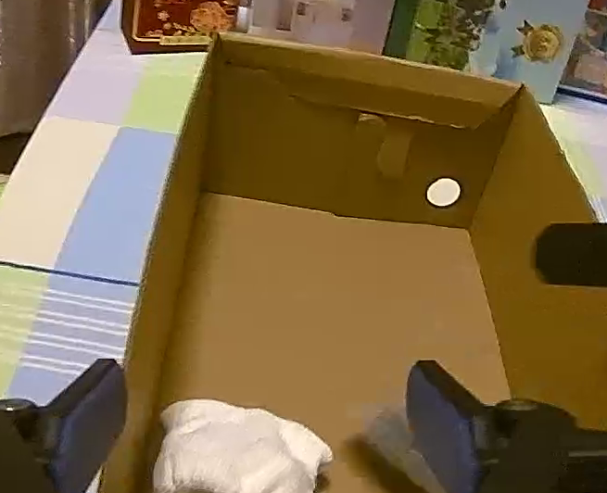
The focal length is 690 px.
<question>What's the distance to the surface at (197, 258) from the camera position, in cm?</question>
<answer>Somewhere near 45.3 cm.</answer>
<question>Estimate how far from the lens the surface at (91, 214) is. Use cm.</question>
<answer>Depth: 47.2 cm.</answer>
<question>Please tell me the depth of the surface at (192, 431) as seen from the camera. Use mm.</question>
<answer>Looks like 308 mm.</answer>
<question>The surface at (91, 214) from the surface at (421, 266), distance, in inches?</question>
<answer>It's about 9.3 in.</answer>
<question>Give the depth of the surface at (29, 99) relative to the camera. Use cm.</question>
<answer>I'd estimate 170.0 cm.</answer>
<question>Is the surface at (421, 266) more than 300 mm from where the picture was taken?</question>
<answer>Yes.</answer>
